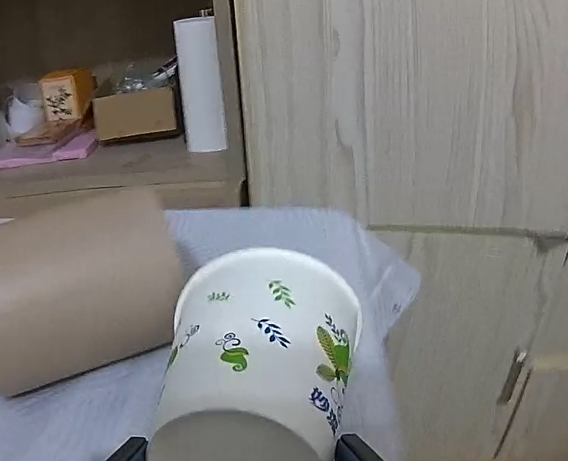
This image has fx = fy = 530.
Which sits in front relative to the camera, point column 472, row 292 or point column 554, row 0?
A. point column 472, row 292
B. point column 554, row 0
B. point column 554, row 0
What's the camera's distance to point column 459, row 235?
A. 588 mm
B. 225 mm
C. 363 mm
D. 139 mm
A. 588 mm
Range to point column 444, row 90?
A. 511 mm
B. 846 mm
A. 511 mm
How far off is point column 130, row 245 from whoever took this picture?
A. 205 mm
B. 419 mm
A. 205 mm
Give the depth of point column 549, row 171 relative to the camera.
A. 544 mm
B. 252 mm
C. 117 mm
A. 544 mm
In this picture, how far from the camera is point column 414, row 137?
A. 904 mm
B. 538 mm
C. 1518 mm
B. 538 mm
